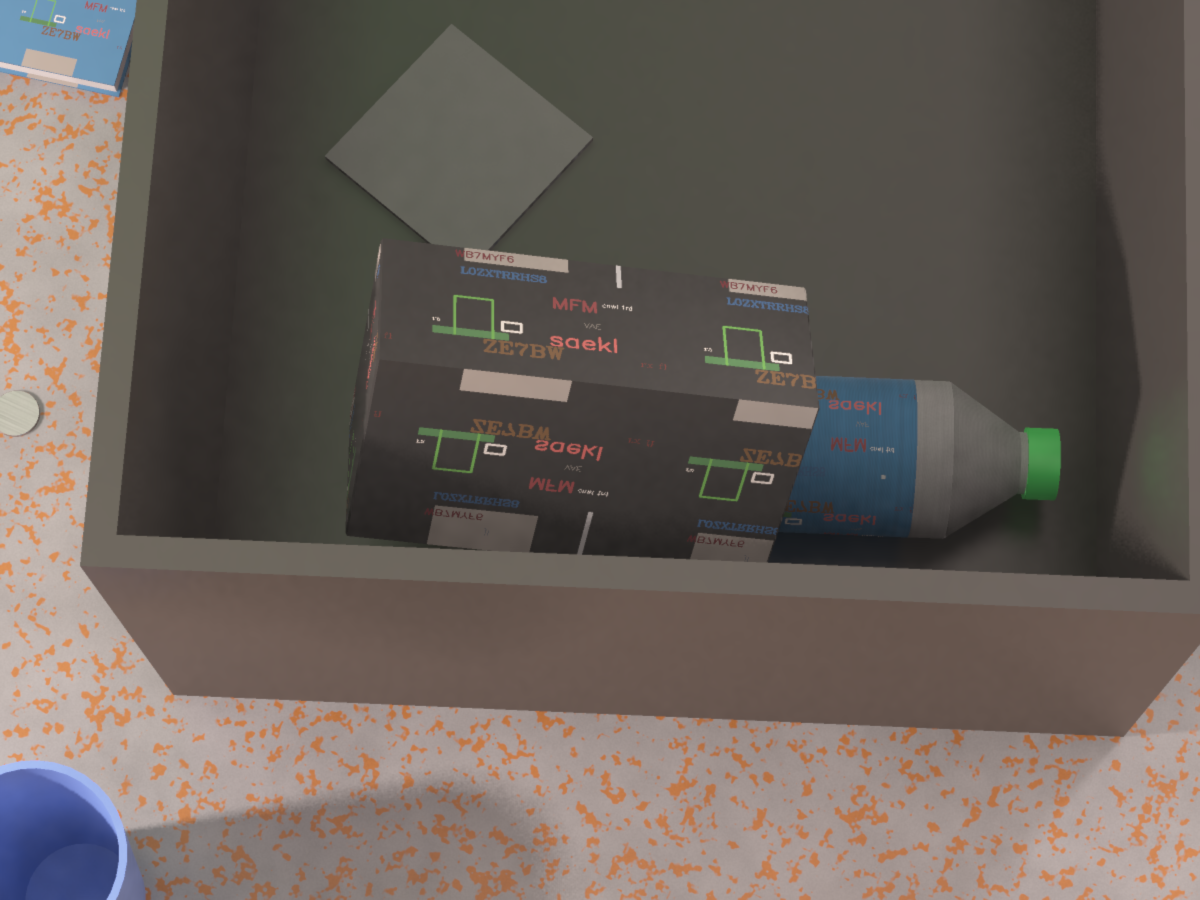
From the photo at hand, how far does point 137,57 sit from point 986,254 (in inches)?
15.82

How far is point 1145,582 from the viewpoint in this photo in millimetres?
1031

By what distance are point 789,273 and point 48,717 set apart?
1.220ft

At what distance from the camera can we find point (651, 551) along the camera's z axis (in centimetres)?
114.6

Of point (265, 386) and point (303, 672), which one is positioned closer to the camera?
point (303, 672)

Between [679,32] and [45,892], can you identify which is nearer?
[45,892]

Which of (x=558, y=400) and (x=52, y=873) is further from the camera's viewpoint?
(x=52, y=873)

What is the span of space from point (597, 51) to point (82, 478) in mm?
298

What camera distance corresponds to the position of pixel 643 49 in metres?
1.33

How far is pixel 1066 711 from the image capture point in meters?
1.20

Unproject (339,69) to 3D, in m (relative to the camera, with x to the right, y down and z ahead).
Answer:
(-0.117, -0.171, 1.326)

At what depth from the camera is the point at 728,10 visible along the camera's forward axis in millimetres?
1332

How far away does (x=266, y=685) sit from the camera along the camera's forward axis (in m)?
1.22

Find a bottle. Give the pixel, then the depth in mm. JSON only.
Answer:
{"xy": [912, 461], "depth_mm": 1203}

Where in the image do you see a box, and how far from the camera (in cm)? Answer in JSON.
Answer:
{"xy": [576, 407], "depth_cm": 108.8}

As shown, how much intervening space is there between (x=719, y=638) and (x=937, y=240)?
27.8 cm

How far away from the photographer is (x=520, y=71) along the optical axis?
52.14 inches

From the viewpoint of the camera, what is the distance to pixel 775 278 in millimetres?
1295

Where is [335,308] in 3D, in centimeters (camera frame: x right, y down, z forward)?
(-11.6, -6.2, 129.3)
